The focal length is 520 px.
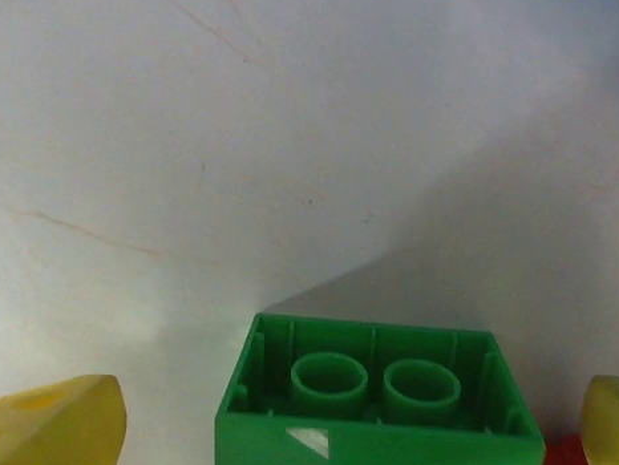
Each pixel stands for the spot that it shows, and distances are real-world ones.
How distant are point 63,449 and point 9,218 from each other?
48 mm

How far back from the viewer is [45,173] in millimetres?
100

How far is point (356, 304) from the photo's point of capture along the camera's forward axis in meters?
0.103

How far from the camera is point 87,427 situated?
0.085 meters

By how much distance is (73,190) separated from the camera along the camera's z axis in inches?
3.97

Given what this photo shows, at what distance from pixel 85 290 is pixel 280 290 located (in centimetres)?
3.9

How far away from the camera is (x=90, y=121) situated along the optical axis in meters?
0.096

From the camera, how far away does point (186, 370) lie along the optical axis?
0.367ft

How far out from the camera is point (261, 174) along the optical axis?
9.6 centimetres

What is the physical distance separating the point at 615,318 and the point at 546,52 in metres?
0.054

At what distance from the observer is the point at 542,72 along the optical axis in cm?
8.6

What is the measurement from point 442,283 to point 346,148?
32mm

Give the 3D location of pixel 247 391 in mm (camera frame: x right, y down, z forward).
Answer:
(-10, 27, 91)

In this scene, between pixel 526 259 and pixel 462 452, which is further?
pixel 526 259

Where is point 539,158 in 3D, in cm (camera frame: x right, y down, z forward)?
(4.1, -1.3, 9.1)

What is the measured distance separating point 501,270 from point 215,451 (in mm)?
60

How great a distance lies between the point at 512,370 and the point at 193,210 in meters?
0.071

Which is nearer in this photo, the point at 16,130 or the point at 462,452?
the point at 462,452

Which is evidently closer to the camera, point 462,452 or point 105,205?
point 462,452

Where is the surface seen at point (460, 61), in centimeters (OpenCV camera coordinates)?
(2.6, -2.9, 8.6)

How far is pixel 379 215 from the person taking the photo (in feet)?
0.318
